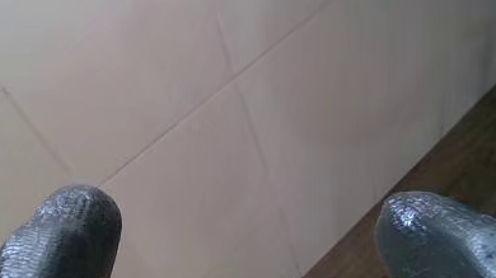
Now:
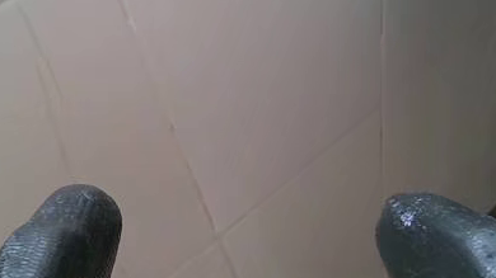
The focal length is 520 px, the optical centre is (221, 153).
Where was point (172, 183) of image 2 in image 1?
[202, 14]
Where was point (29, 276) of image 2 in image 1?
on the gripper
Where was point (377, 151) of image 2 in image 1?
[357, 21]
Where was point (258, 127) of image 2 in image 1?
out of view
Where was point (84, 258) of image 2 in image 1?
on the gripper
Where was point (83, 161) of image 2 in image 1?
out of view
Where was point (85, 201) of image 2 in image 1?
on the gripper
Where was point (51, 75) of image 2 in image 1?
out of view
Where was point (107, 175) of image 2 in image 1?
out of view
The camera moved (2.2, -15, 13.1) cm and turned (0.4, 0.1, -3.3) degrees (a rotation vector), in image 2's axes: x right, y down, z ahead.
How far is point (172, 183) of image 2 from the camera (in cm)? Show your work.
Match in image 1: (202, 14)
Lens distortion: small
With the camera's turn undone = (202, 14) rotated by (-0.4, -0.1, 3.3) degrees = (209, 17)
Disparity in y = 17 - 183 = -166 px
Pixels from centre = 17 - 153 = -136 px
Depth = (focal length × move down - pixels from centre × move ahead) / disparity = (520 × (-15) - (-136) × 13.1) / (-166) = (-7800 - (-1781.6)) / (-166) = -6018.4 / (-166) = 36.3 cm
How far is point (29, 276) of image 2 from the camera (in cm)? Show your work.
Match in image 1: it moves with the camera, so can't triangulate
Depth ≈ 6.7 cm
